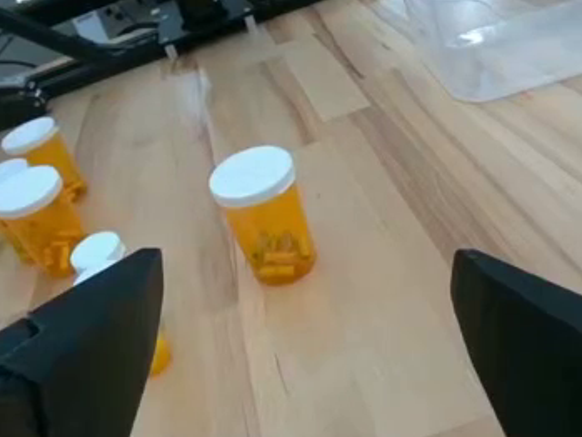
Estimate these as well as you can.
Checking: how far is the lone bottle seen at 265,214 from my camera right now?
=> 27.4 cm
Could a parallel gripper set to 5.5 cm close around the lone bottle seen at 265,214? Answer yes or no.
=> Yes
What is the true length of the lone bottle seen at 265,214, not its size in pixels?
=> 7.5 cm
